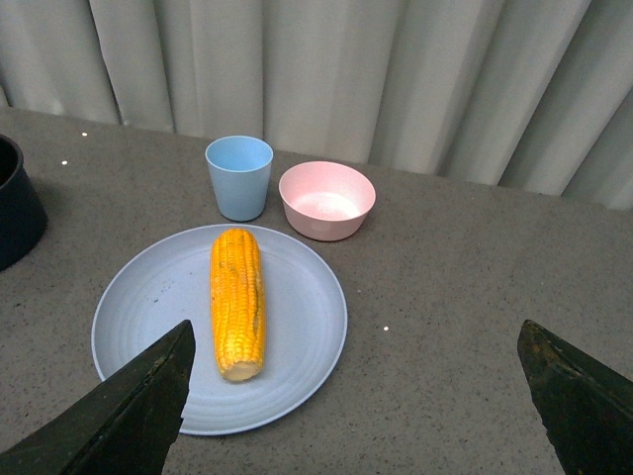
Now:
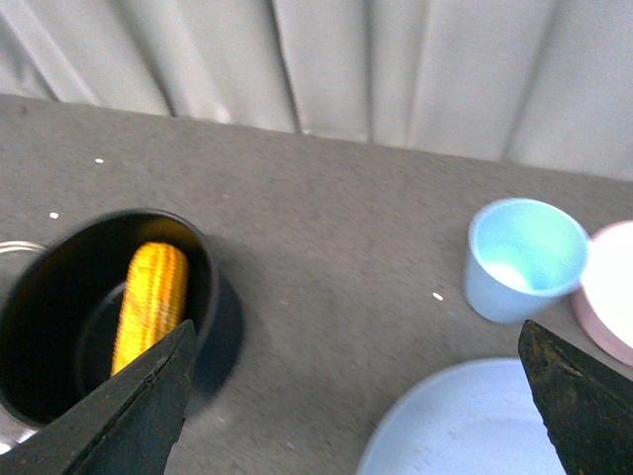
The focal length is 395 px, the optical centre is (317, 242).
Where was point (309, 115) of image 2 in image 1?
[125, 107]
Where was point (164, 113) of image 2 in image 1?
[2, 103]
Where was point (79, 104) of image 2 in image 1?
out of view
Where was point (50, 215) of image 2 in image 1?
out of view
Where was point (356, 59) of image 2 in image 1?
[156, 65]
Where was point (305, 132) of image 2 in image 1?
[124, 122]
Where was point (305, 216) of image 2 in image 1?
[113, 168]
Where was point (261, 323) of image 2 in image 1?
[62, 225]
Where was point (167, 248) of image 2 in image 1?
out of view
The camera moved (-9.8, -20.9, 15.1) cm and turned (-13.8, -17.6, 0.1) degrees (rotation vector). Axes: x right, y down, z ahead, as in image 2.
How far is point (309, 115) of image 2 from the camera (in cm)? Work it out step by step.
Same point in image 1: (125, 107)
Lens distortion: small
Without the rotation = (125, 107) rotated by (13.8, 17.6, -0.1) degrees = (246, 9)
Parallax in y = 9 - 115 = -106 px
Pixels from centre = 9 - 242 = -233 px
Depth = (focal length · move down - pixels from centre · move ahead) / parallax = (395 · (-20.9) - (-233) · 15.1) / (-106) = (-8255.5 - (-3518.3)) / (-106) = -4737.2 / (-106) = 44.7 cm
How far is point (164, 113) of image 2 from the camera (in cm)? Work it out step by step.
Same point in image 1: (2, 103)
Lens distortion: small
Without the rotation = (2, 103) rotated by (13.8, 17.6, -0.1) degrees = (144, 21)
Parallax in y = 21 - 113 = -92 px
Pixels from centre = 21 - 242 = -221 px
Depth = (focal length · move down - pixels from centre · move ahead) / parallax = (395 · (-20.9) - (-221) · 15.1) / (-92) = (-8255.5 - (-3337.1)) / (-92) = -4918.4 / (-92) = 53.5 cm
